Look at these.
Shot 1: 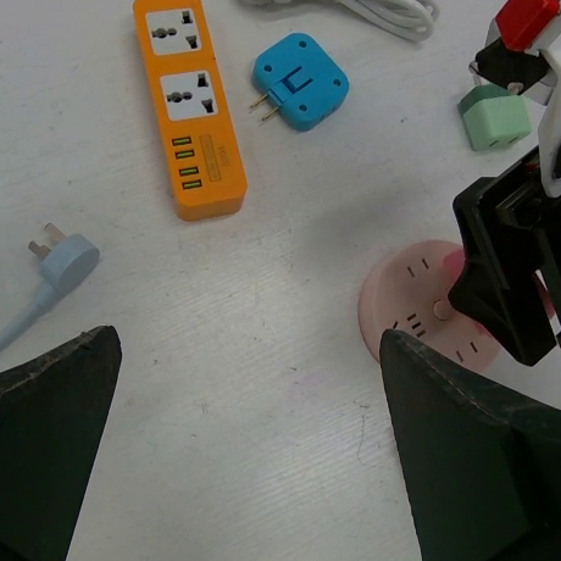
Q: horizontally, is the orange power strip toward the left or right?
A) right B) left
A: B
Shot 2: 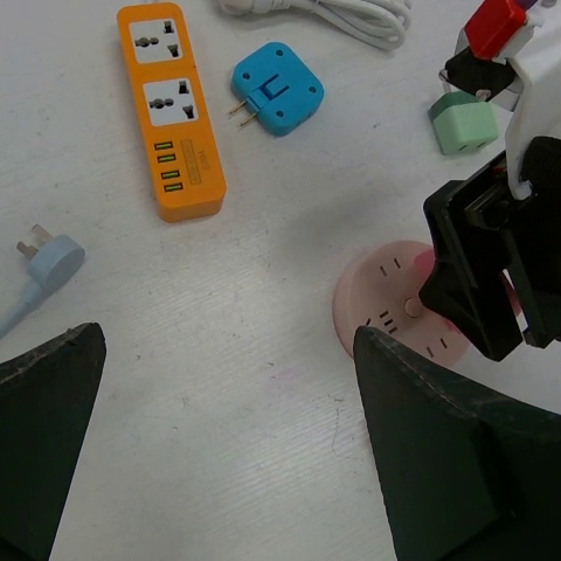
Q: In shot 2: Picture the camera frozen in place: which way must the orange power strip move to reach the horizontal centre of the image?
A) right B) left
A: A
